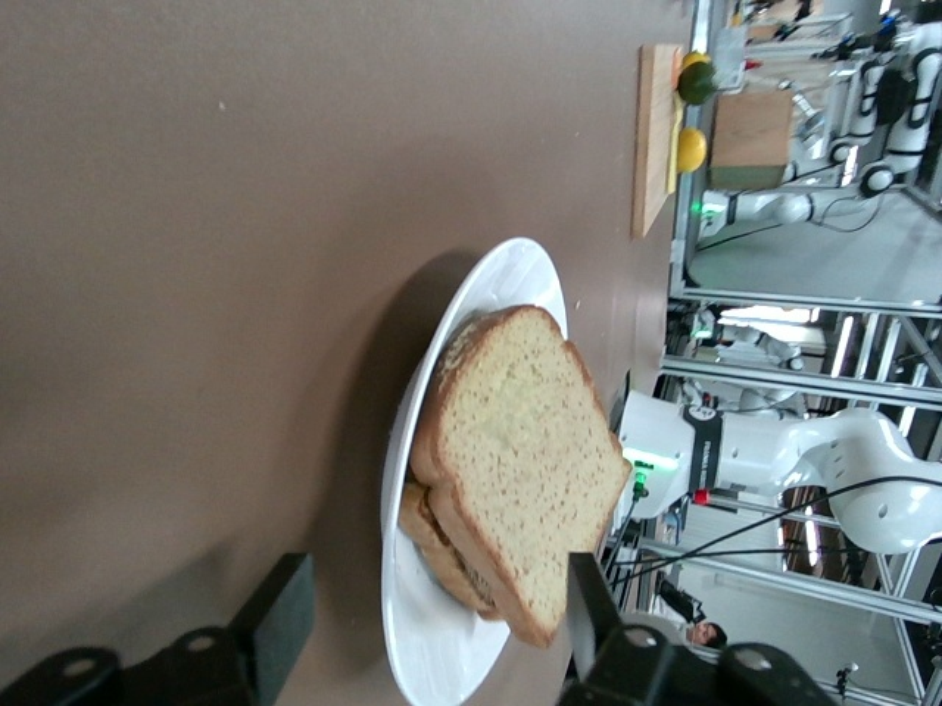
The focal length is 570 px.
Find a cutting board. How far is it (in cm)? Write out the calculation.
Position in the image: (655, 133)
Edge pixels: (651, 223), (661, 44)
Apparent size = sqrt((661 - 651)^2 + (223 - 44)^2) = 179 px
Real size ≈ 24.6 cm
Depth = focal length * real size / apparent size = 570 * 24.6 / 179 = 78.3 cm
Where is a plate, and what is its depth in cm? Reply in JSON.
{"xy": [443, 650], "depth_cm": 26.7}
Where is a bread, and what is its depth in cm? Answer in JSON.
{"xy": [521, 466], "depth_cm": 25.5}
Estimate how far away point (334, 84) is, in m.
0.189
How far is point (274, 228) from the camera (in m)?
0.171
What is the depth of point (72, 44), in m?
0.114
